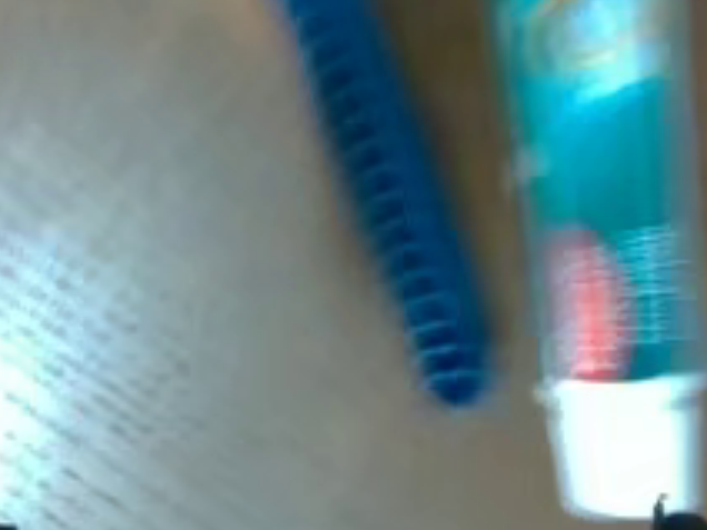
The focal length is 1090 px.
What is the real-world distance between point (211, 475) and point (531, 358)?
59 mm

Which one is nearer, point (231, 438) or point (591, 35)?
point (591, 35)

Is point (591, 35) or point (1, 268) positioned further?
point (1, 268)

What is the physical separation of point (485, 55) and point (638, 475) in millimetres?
71

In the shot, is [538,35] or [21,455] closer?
[538,35]

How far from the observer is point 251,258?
0.595 feet

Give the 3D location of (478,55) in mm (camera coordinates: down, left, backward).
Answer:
(-34, -20, -175)

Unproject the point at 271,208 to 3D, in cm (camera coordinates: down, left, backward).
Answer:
(-1.0, 1.4, -17.9)

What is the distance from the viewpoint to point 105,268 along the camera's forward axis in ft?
0.592

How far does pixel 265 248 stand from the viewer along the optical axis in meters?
0.181

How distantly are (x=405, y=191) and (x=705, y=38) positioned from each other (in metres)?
0.056

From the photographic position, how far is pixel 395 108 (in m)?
0.169

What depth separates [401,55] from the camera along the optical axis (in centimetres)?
17.5

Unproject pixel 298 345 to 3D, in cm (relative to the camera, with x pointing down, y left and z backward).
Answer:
(1.3, 1.0, -18.5)

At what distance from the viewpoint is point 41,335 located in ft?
0.599

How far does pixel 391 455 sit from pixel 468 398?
0.062 feet

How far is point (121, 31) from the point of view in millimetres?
172

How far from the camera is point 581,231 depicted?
0.164m

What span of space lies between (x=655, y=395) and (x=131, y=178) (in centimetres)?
8.9

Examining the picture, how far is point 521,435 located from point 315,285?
0.146 ft

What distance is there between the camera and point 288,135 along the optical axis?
17.7cm
